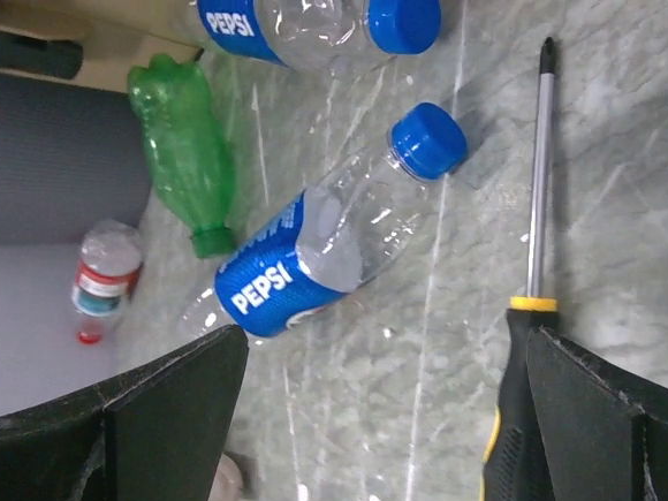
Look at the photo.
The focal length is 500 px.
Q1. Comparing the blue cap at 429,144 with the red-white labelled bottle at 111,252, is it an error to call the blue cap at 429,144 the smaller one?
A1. No.

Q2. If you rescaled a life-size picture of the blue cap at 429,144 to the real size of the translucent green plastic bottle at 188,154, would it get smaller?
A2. No.

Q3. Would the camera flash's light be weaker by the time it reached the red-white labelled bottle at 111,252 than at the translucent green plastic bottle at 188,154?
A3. Yes.

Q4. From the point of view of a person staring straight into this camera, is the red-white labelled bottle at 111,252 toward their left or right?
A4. Right.

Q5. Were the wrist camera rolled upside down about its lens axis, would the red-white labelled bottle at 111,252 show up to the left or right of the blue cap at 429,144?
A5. Right.

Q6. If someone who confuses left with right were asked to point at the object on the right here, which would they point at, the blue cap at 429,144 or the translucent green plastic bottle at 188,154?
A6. The translucent green plastic bottle.

